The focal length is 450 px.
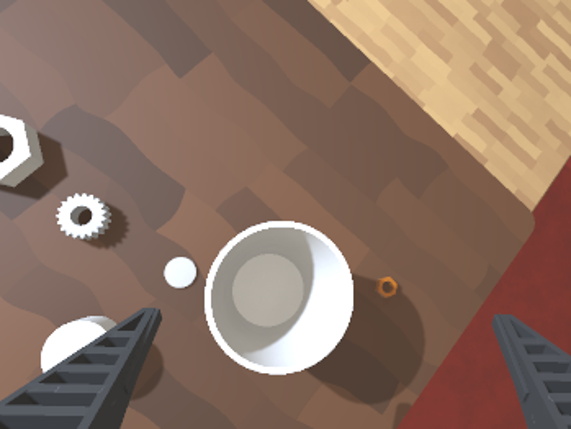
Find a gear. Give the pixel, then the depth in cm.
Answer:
[76, 210], 29.1 cm

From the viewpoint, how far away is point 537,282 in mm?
1146

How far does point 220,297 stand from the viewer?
254 mm

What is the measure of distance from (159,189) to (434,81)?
22.6cm

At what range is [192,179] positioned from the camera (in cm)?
31.1

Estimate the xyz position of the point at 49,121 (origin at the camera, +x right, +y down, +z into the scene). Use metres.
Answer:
(-0.153, -0.061, 0.305)

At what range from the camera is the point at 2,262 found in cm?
29.1

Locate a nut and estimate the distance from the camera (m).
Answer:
(391, 287), 0.316 m

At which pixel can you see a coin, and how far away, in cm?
(180,272), 30.1 cm

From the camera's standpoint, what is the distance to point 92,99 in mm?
310

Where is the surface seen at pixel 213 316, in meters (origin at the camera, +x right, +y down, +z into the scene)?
(-0.035, 0.050, 0.228)

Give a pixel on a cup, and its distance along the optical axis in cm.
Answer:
[278,297], 30.5 cm

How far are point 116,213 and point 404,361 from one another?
22.0cm

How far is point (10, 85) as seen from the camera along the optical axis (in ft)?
0.998

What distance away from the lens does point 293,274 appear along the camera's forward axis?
308mm

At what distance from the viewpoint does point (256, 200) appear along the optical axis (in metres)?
0.315
